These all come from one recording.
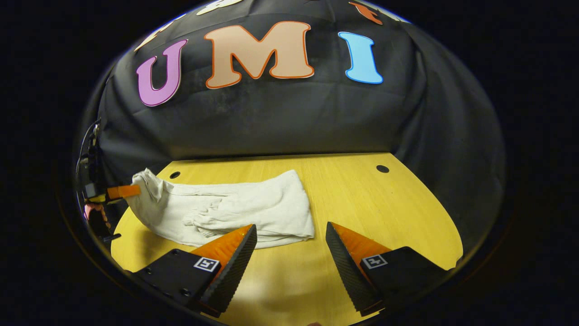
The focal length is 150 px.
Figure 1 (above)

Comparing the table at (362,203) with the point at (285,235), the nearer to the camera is the point at (285,235).
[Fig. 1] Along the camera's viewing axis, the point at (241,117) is forty-eight centimetres out.
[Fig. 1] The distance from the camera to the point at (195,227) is twenty-six centimetres.
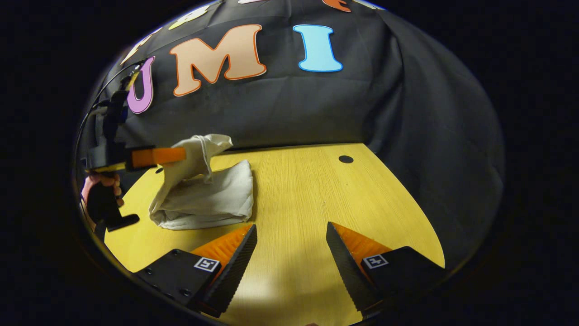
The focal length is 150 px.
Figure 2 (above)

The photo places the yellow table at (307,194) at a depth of thirty-eight centimetres.
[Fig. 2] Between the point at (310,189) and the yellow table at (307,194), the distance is two centimetres.
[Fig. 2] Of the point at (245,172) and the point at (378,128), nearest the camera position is the point at (245,172).
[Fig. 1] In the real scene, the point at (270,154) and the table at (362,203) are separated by forty-one centimetres, point to point.
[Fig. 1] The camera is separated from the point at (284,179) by forty centimetres.
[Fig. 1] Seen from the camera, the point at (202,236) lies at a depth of twenty-five centimetres.
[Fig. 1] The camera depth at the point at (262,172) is fifty centimetres.
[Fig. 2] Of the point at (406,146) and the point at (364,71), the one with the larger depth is the point at (406,146).
